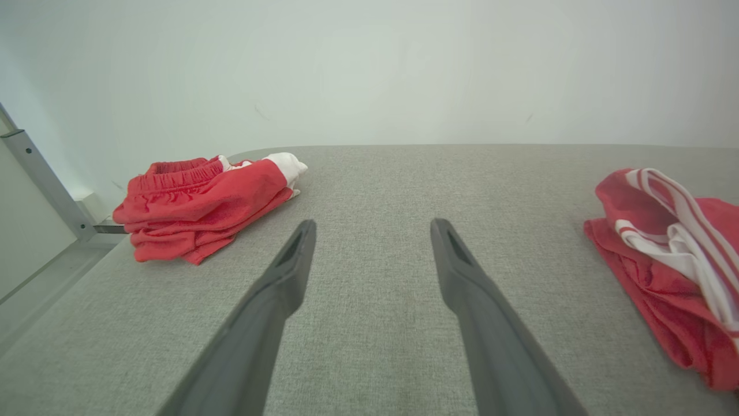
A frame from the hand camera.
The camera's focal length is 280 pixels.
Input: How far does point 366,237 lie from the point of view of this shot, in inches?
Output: Approx. 10.4 in
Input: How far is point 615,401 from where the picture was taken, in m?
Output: Approx. 0.154 m
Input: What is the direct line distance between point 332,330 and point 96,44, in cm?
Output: Approx. 81.8 cm
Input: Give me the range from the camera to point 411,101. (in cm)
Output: Approx. 58.3 cm
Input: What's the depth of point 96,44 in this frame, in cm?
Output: Approx. 56.6 cm
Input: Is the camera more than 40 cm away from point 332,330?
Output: No
